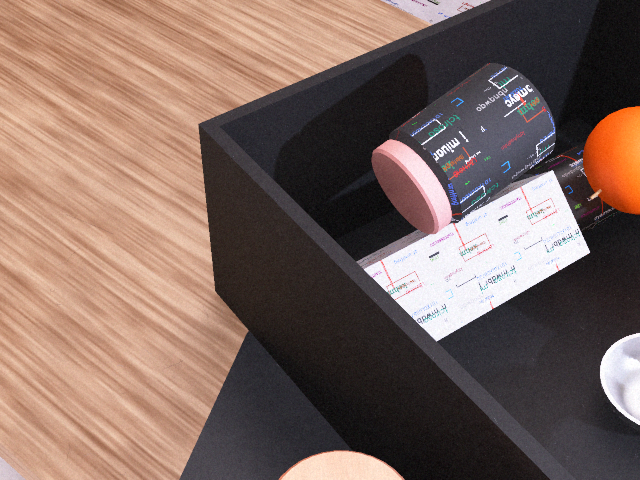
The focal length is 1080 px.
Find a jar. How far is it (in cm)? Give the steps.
Pixel: (464, 147)
Endpoints: (391, 202), (538, 92)
Size in pixels = sqrt((538 - 391)^2 + (202 - 92)^2) = 184 px
True size: about 12.8 cm
Depth = focal length * true size / size in pixels = 1080 * 12.8 / 184 = 75.1 cm
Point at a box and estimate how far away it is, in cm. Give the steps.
Pixel: (480, 256)
Endpoints: (458, 223), (499, 303)
Size in pixels = sqrt((499 - 458)^2 + (303 - 223)^2) = 90 px
True size: about 6.5 cm
Depth = focal length * true size / size in pixels = 1080 * 6.5 / 90 = 78.0 cm
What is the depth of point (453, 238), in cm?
76.2
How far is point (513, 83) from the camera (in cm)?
73.4
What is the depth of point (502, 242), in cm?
77.8
